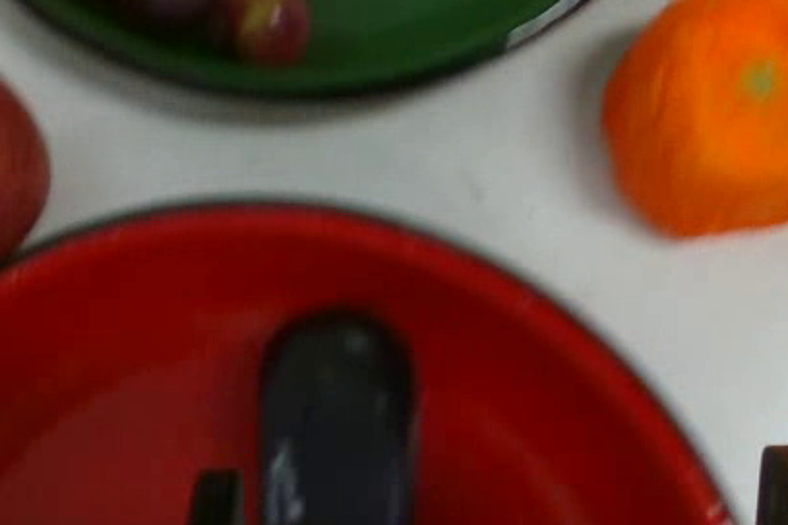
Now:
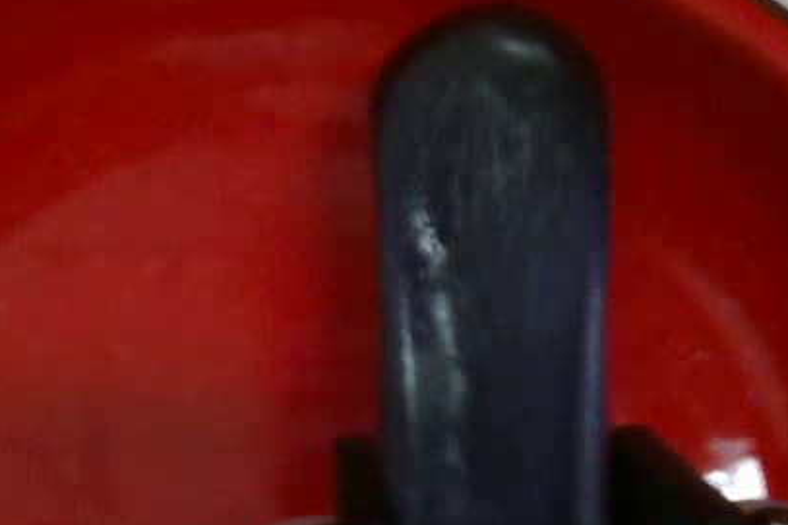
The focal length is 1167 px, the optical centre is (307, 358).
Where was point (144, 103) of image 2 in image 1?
[135, 345]
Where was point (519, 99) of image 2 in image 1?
[374, 399]
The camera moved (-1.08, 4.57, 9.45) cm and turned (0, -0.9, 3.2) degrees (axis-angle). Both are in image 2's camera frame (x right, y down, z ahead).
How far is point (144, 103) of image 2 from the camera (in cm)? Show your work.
In image 1: (135, 345)
Lens distortion: small
Corrected for the turn = (135, 345) rotated by (0, 0.9, -3.2) degrees = (153, 354)
Shift in y = 354 - 103 = 251 px
Pixels from centre = 354 - 358 = -4 px
Depth = (focal length * move down - pixels from centre * move ahead) / shift = (1167 * 4.57 - (-4) * 9.45) / 251 = (5333.19 - (-37.8)) / 251 = 5370.99 / 251 = 21.4 cm
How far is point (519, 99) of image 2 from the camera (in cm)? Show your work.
In image 1: (374, 399)
Lens distortion: small
Corrected for the turn = (374, 399) rotated by (0, 0.9, -3.2) degrees = (395, 395)
Shift in y = 395 - 99 = 296 px
Pixels from centre = 395 - 358 = 37 px
Depth = (focal length * move down - pixels from centre * move ahead) / shift = (1167 * 4.57 - 37 * 9.45) / 296 = (5333.19 - 349.65) / 296 = 4983.54 / 296 = 16.8 cm
